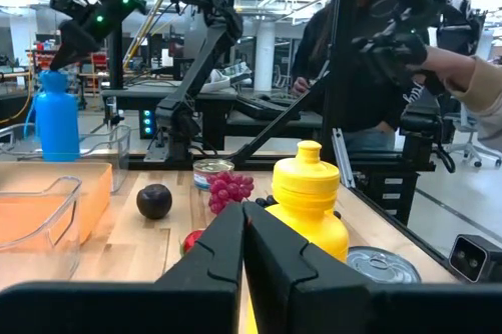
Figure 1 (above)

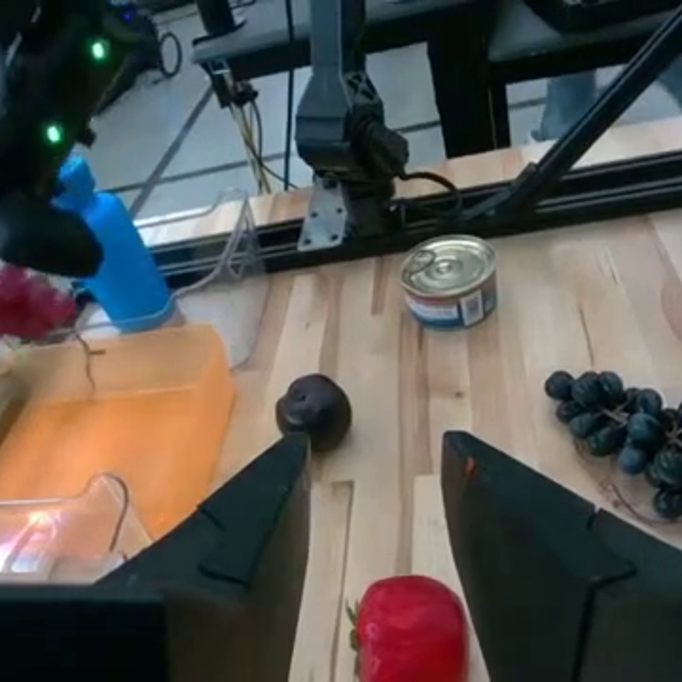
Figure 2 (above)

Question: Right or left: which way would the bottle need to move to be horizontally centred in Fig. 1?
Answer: right

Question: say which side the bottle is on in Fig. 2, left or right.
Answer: left

